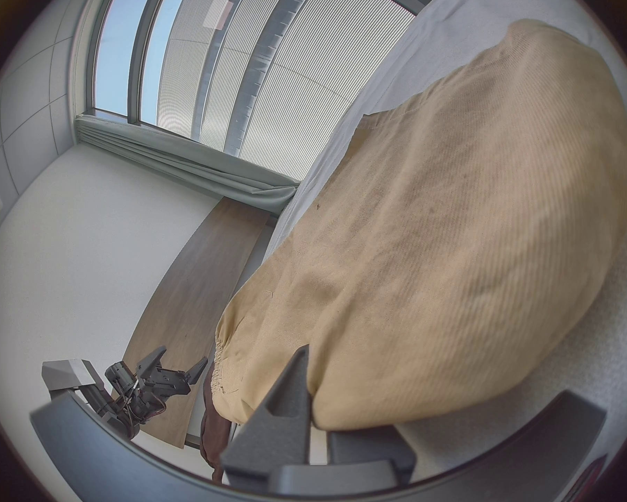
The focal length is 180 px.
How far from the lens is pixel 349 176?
17.8 centimetres

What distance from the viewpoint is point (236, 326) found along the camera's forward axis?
27.7 centimetres

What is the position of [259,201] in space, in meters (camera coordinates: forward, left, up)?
(1.155, 0.359, 0.330)

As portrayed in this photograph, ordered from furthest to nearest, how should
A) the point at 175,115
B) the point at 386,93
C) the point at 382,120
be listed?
the point at 175,115 > the point at 386,93 > the point at 382,120

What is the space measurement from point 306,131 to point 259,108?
1.053ft

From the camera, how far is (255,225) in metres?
1.237

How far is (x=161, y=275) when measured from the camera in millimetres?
807

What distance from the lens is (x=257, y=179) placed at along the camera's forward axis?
1135mm

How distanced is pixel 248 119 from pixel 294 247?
114.0cm

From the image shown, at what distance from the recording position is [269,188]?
1164 mm

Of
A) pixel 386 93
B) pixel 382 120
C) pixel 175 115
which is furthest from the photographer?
pixel 175 115

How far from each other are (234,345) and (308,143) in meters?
1.118

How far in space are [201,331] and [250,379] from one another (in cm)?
84.6

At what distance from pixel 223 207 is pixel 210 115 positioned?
2.121 ft

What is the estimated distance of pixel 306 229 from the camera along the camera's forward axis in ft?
0.701

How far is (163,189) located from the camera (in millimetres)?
1090

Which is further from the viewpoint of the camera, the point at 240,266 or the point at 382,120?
the point at 240,266

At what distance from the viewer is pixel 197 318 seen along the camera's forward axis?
2.514ft

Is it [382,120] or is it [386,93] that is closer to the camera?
[382,120]

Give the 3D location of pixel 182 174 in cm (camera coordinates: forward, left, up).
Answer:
(105.9, 93.5, 54.7)

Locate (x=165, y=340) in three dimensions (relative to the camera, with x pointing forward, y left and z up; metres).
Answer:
(0.636, 0.689, -0.413)

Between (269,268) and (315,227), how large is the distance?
10.3 centimetres

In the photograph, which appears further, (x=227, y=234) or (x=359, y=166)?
(x=227, y=234)
